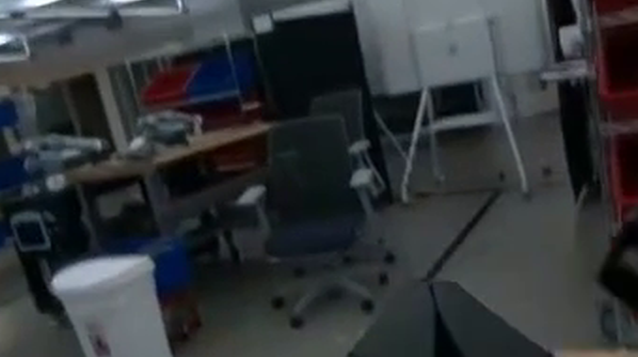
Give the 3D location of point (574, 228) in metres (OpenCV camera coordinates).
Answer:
(1.586, 0.307, 3.618)

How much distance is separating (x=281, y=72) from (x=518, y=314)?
267.2 centimetres

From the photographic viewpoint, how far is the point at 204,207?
12.170 feet

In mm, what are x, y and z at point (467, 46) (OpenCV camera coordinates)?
(1247, -1109, 5037)

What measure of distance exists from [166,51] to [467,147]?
3030mm

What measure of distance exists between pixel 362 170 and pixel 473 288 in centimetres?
86.5

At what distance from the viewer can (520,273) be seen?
3153 mm

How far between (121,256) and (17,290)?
2.44 metres

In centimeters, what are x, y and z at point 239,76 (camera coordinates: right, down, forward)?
(-61.0, -80.8, 496.1)

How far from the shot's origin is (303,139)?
3.54m

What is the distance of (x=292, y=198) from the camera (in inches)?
137.72

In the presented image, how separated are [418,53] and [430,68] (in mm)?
159

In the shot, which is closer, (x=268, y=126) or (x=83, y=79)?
(x=268, y=126)

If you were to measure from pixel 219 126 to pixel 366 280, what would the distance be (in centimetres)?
172.3

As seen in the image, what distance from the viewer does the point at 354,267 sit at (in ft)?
12.03

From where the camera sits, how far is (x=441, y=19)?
16.598ft

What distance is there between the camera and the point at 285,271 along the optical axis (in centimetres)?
410.5

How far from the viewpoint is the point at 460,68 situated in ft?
16.69

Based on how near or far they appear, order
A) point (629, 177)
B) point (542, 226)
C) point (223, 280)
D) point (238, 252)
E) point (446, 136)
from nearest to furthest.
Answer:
point (629, 177) < point (542, 226) < point (223, 280) < point (238, 252) < point (446, 136)

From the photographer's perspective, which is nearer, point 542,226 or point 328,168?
point 328,168

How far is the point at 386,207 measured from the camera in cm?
507.3

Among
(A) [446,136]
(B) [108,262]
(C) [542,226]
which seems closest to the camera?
(B) [108,262]

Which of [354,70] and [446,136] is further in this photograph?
[446,136]
